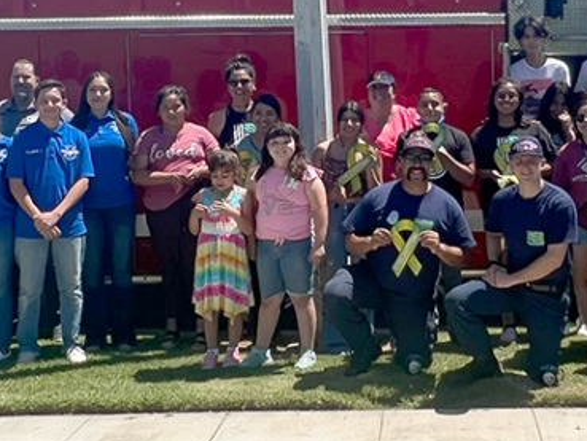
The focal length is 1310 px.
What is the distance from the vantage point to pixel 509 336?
8424 mm

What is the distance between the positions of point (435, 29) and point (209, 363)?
297cm

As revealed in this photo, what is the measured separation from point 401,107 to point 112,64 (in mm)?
2218

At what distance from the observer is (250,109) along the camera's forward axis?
340 inches

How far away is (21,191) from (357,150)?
2.05 m

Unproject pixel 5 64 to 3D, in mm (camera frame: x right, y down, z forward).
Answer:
(-2084, -1133, 9637)

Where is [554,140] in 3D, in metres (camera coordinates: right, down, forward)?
(1.70, -0.52, 8.44)

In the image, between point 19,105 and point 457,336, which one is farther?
point 19,105

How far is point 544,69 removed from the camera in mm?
8786

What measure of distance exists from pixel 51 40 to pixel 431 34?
108 inches

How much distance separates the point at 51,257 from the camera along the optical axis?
842 cm

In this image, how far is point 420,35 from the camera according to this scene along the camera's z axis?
9.29 m

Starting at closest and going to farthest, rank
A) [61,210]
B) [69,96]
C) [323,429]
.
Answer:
[323,429]
[61,210]
[69,96]

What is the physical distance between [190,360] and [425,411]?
1.87 metres

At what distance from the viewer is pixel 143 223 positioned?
9.50 m

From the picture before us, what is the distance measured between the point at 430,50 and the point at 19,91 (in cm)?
285

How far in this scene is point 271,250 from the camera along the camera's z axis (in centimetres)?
790

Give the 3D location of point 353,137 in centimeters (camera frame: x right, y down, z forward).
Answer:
(37, -51, 807)

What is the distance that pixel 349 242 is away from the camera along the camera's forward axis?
7445 mm

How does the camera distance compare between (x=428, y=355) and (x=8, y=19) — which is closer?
(x=428, y=355)

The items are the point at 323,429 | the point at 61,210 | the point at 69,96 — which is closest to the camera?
the point at 323,429

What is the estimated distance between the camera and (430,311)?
7.60 m

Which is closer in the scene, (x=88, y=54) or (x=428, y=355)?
(x=428, y=355)
